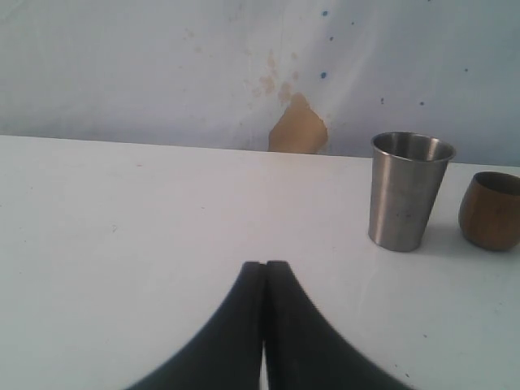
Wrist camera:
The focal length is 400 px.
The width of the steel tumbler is 7 centimeters.
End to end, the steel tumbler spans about 14 centimeters.
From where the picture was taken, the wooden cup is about 45 centimeters away.
